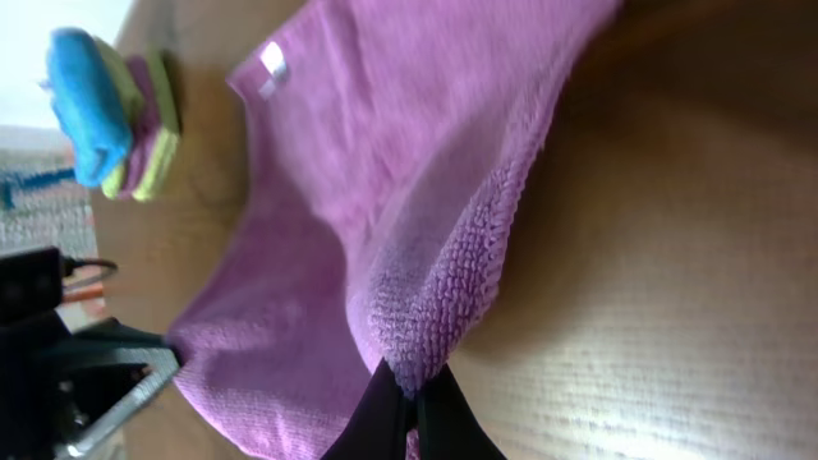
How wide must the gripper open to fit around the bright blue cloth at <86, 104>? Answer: about 0.064 meters
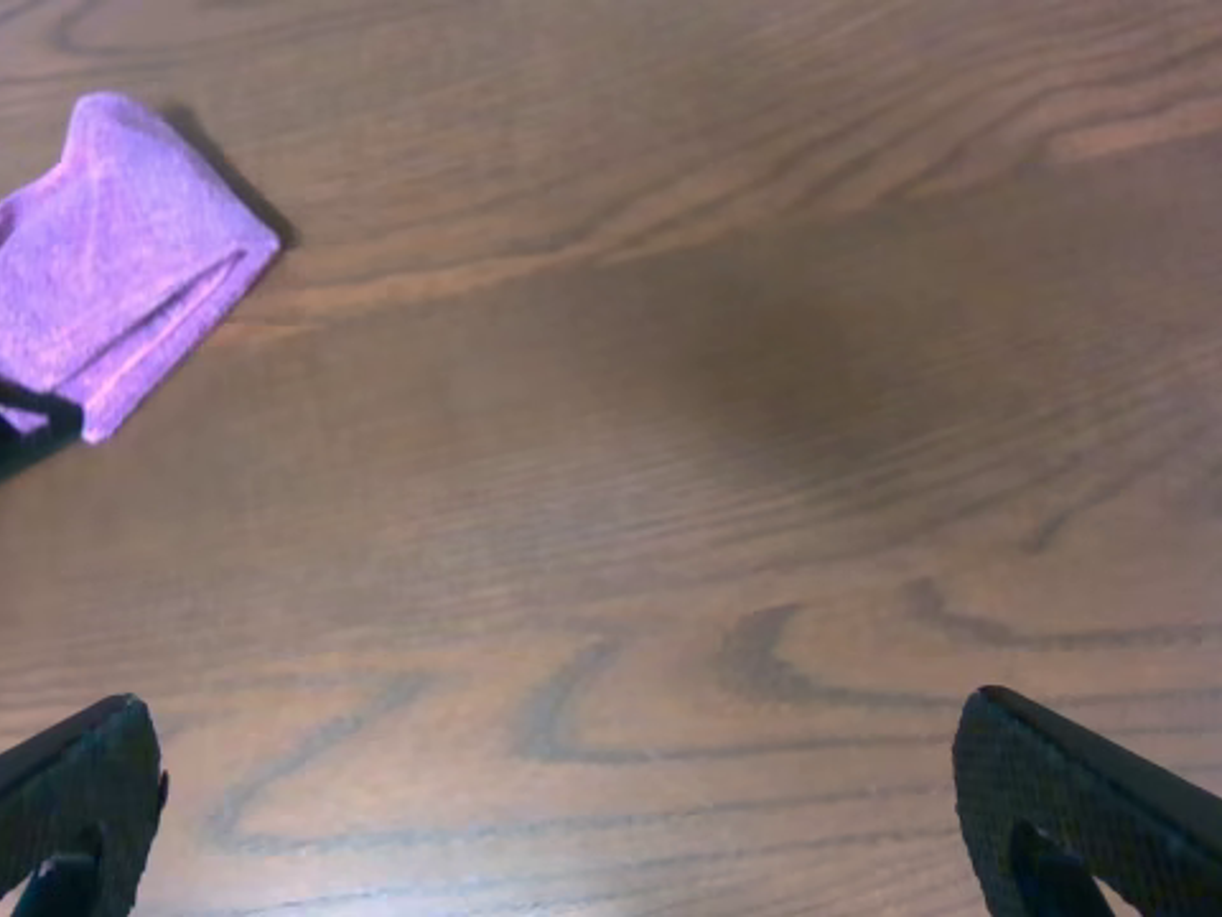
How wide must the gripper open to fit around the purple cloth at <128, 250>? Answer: about 0.144 meters
